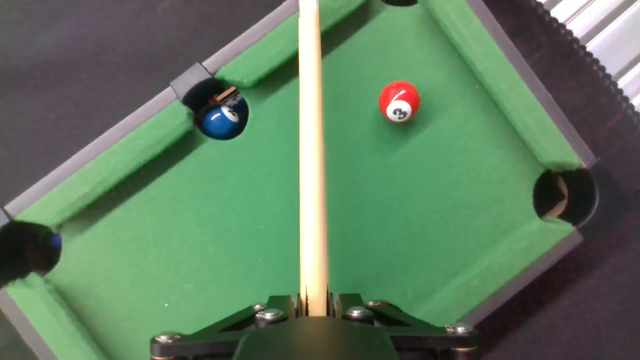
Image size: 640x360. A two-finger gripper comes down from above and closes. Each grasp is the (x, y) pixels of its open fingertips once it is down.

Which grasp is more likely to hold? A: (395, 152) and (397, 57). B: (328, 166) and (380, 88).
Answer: A

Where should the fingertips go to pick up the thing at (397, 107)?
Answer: [[372, 75], [418, 132]]

